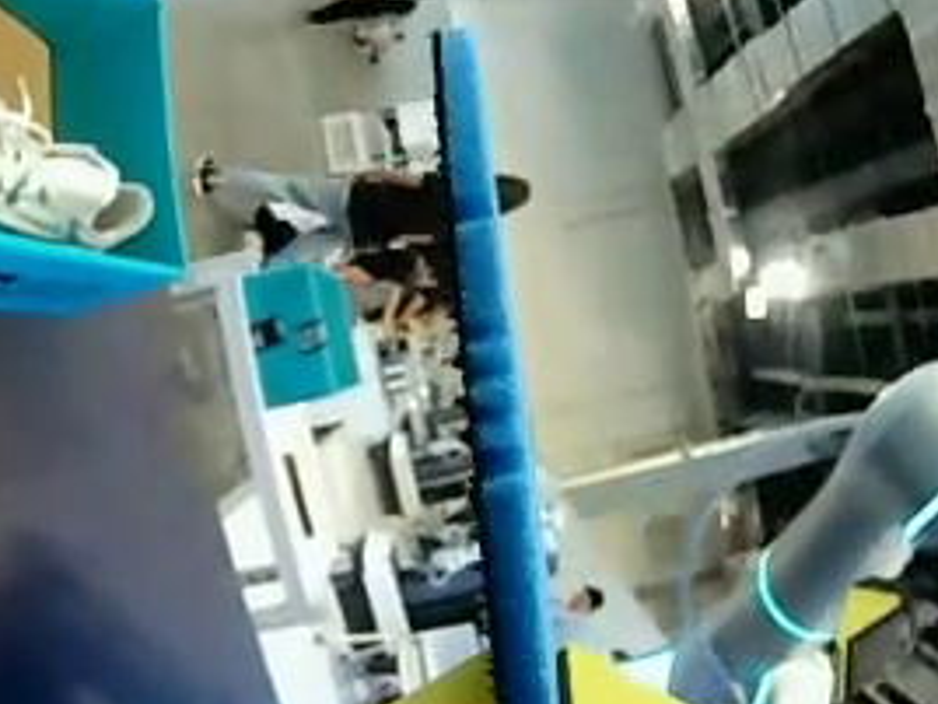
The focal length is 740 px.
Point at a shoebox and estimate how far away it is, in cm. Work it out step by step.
Pixel: (295, 302)
Edges: (290, 266), (317, 396)
Apparent size = √((317 − 290)² + (396 − 266)²) = 133 px
Actual size ≈ 28.0 cm
Depth = focal length × actual size ÷ apparent size = 740 × 28.0 ÷ 133 = 155.8 cm
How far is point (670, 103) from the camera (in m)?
8.655
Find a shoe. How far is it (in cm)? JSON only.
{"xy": [54, 190], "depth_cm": 43.7}
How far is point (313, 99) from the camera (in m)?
7.160
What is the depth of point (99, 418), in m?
0.650
